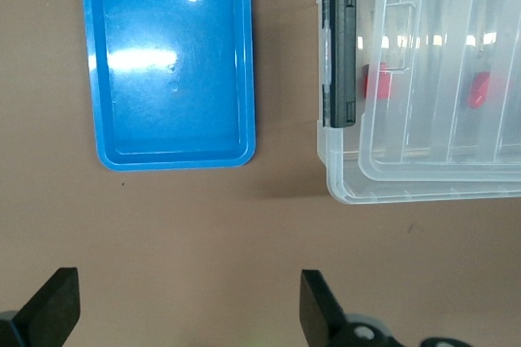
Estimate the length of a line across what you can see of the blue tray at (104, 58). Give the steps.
Real span ≈ 26.1 cm
Opposite edges: (90, 70), (252, 59)
Span in the image = sqrt((252 - 90)^2 + (70 - 59)^2) = 162 px
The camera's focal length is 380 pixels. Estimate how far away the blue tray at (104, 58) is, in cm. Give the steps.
Depth = focal length * real span / span in the image = 380 * 26.1 / 162 = 61.2 cm
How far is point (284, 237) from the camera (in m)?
0.68
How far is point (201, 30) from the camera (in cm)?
61.9
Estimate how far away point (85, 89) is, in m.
0.64
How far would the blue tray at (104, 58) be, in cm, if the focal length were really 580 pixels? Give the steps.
Depth = focal length * real span / span in the image = 580 * 26.1 / 162 = 93.4 cm
